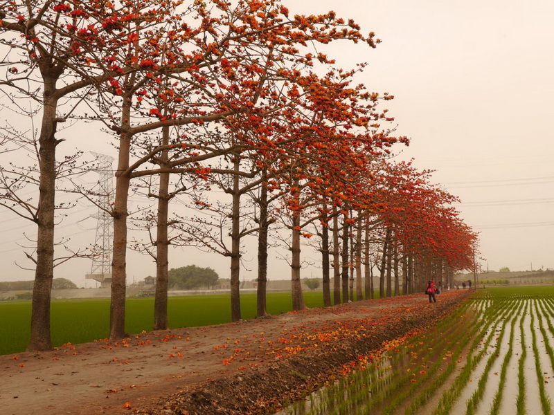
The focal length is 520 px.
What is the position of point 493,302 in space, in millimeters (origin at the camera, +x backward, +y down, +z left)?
(-43969, 8120, -18454)

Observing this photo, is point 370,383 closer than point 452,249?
Yes

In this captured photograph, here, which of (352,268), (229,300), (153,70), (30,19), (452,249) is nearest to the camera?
(30,19)

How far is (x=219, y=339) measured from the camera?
1667 centimetres

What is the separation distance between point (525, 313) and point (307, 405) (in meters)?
26.7

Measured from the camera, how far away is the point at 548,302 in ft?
143

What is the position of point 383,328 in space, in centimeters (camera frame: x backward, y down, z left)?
(-1867, 440, -385)

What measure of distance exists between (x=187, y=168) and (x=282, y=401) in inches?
324

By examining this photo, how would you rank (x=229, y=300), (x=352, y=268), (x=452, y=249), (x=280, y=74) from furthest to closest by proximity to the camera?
1. (x=229, y=300)
2. (x=452, y=249)
3. (x=352, y=268)
4. (x=280, y=74)

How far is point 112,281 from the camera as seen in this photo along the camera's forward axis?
16.3 metres

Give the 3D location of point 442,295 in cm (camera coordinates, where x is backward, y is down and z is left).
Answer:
(-5597, 958, -1800)

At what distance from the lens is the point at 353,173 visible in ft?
42.2

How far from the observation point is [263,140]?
1104 centimetres

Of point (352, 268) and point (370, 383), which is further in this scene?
point (352, 268)

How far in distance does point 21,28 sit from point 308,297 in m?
59.1

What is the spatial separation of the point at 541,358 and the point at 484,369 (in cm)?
268

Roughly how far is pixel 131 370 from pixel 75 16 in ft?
23.9

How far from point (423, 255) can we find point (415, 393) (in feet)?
167

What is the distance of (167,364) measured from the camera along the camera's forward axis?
1192 cm

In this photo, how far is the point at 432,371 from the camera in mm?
11719

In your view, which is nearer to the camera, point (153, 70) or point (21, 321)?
point (153, 70)

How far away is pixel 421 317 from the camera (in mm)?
24781

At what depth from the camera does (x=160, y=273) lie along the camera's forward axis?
1928 cm
